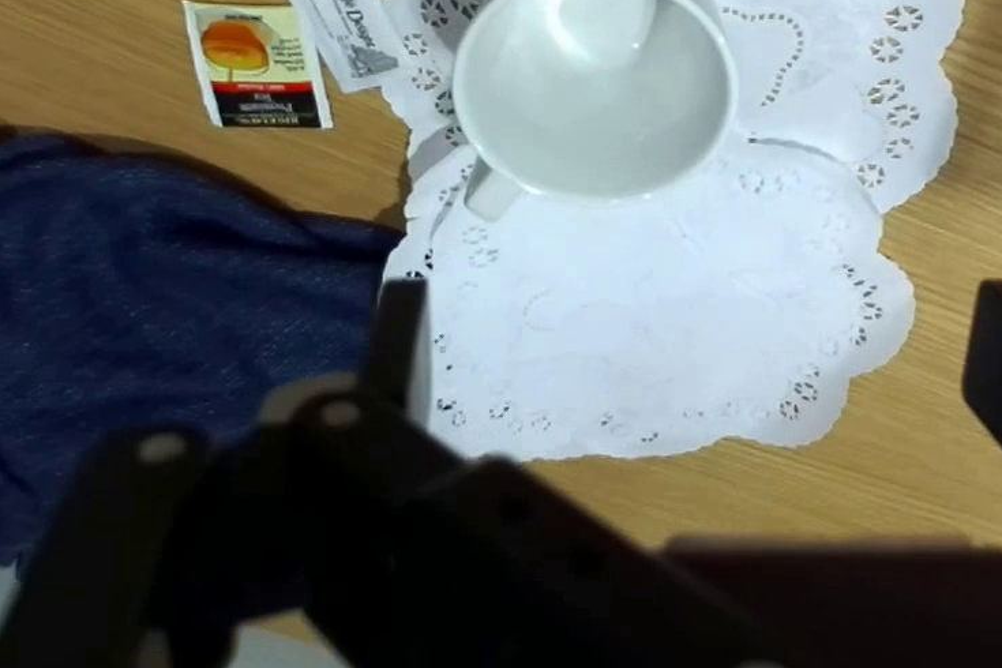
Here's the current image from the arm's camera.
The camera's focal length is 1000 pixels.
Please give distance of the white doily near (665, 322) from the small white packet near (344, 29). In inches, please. 8.7in
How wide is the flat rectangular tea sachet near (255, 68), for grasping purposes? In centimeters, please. 5.6cm
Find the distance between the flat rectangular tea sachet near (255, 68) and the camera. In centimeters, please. 44.6cm
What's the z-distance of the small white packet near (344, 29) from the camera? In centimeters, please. 42.7cm
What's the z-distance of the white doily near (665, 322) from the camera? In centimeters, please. 51.4cm
